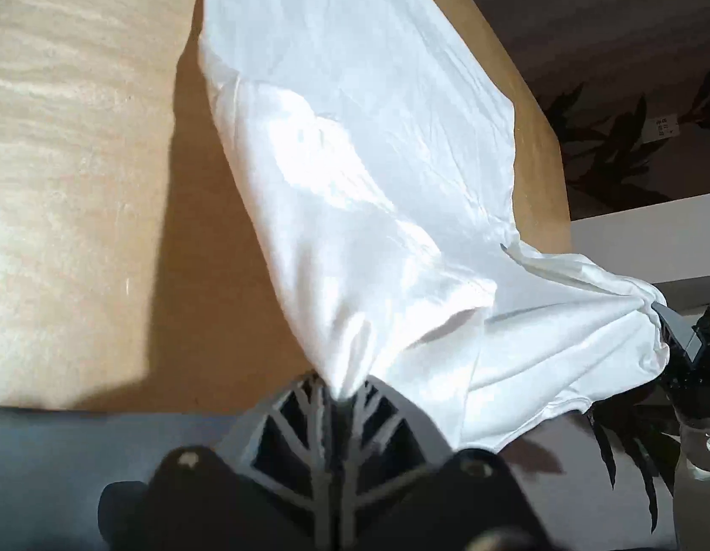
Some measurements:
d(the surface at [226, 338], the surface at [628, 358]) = 36cm
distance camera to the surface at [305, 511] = 7cm
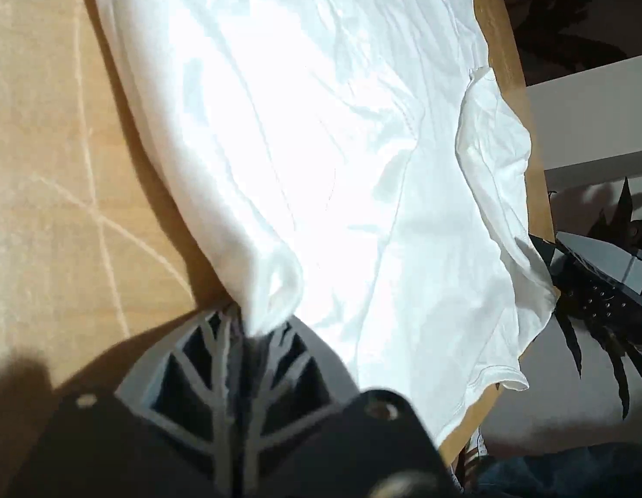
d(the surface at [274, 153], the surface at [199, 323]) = 6cm
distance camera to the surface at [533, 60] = 131cm
